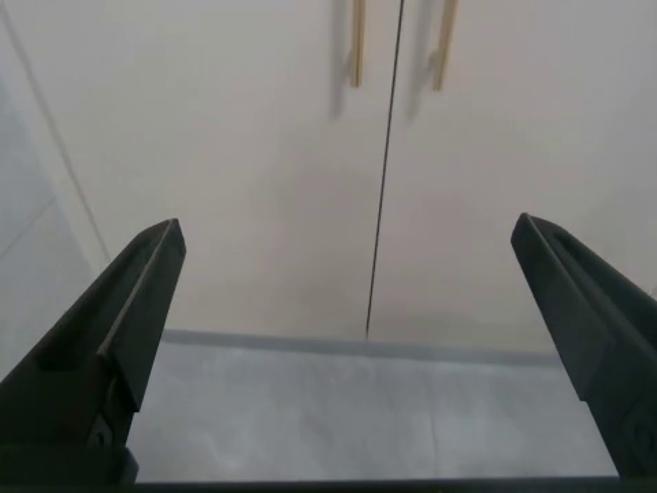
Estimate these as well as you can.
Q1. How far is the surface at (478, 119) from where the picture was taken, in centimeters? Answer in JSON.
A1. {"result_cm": 48.6}

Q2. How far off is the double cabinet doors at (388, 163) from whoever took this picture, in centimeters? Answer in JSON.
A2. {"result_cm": 52.7}

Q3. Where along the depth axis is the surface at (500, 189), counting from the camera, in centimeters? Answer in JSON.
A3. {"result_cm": 54.6}

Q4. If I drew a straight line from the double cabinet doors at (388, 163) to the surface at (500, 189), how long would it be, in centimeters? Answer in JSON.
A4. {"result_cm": 14.3}

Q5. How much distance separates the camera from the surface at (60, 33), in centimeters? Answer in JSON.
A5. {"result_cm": 43.6}

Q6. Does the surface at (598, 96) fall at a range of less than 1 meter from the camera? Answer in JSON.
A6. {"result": true}

